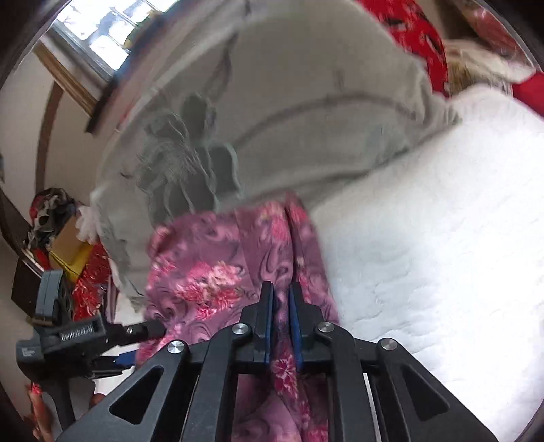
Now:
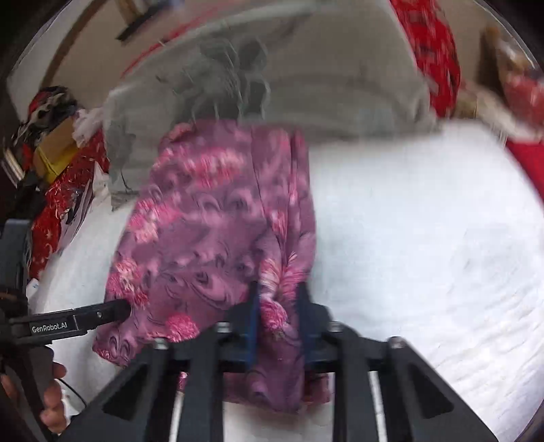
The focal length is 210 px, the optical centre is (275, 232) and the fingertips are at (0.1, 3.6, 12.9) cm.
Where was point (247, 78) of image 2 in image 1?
[205, 147]
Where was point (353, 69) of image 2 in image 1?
[326, 85]
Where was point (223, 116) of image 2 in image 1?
[198, 203]
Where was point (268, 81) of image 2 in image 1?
[229, 141]
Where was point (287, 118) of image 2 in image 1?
[271, 184]
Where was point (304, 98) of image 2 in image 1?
[281, 147]
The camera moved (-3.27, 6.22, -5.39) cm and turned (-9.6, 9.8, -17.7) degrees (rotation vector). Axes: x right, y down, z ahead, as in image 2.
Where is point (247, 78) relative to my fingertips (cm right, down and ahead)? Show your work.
In image 1: (205, 147)
Lens distortion: noticeable, but triangulation still works here
Without the rotation = (205, 147) rotated by (9.6, -9.8, 17.7) degrees = (195, 68)
Parallax in x = 195 - 247 = -52 px
Pixels from centre = 195 - 275 = -80 px
Depth = (focal length · move right - pixels from centre · move ahead) / parallax = (210 · (-3.27) - (-80) · (-5.39)) / (-52) = (-686.7 - 431.2) / (-52) = -1117.9 / (-52) = 21.5 cm
Right of the camera ≈ -3.6 cm
Down from the camera ≈ -19.8 cm
From the fingertips = (right, down, depth) - fingertips = (-3.6, -19.8, 21.5) - (0.1, 3.6, 12.9) = (-3.7, -23.4, 8.6) cm
Is that point where the fingertips would close? no
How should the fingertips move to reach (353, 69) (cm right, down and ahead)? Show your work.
In image 1: (326, 85)
Lens distortion: too large to triangulate
Depth by eye ≈ 18.6 cm
Right of the camera ≈ 9.5 cm
Down from the camera ≈ -19.9 cm
From the fingertips = (right, down, depth) - fingertips = (9.5, -19.9, 18.6) - (0.1, 3.6, 12.9) = (9.4, -23.5, 5.7) cm
Is that point where the fingertips would close? no
